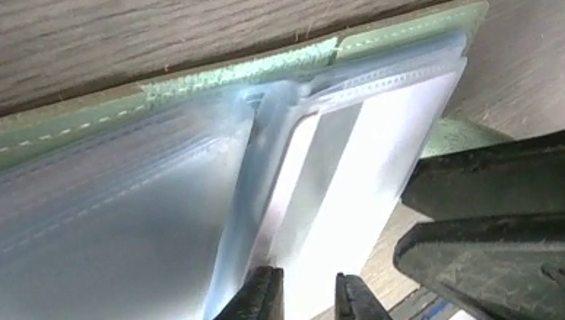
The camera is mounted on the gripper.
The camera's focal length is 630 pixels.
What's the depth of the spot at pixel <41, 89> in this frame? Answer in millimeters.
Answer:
88
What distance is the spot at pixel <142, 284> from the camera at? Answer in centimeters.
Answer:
12.8
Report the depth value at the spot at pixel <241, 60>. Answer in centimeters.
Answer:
11.2
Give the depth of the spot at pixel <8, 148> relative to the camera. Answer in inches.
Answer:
3.5
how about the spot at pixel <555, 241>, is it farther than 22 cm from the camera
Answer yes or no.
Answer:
No
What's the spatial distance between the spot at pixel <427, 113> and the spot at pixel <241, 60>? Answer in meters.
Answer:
0.066
